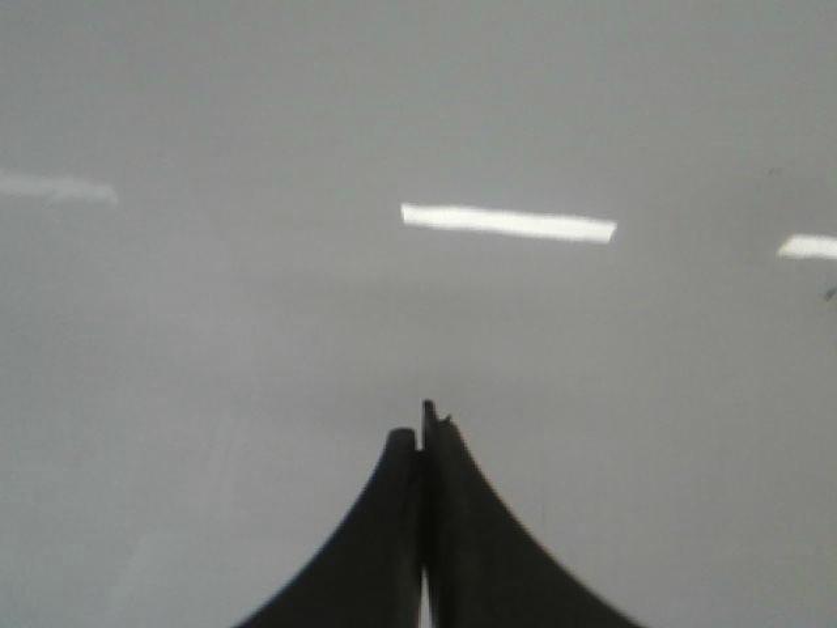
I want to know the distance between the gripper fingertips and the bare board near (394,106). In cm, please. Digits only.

33.2

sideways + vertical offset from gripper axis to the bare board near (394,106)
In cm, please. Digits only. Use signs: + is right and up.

(-1.8, 4.1)

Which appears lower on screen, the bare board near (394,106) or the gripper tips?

the gripper tips

